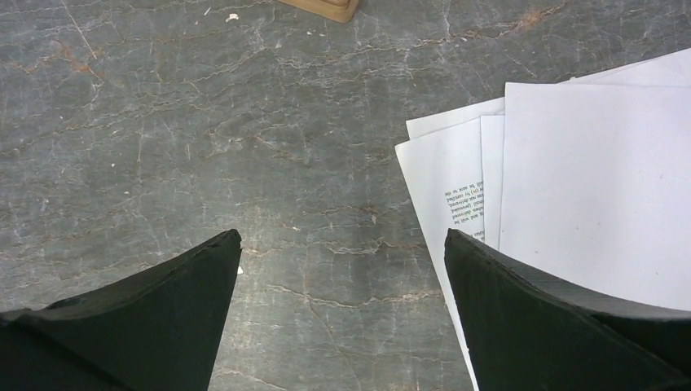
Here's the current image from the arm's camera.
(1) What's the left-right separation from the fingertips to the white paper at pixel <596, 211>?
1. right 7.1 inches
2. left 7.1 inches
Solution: 1
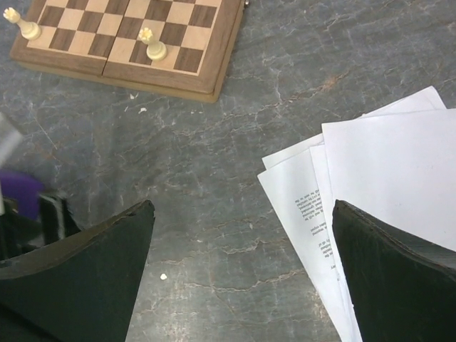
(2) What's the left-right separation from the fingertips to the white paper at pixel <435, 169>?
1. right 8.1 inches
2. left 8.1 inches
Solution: 1
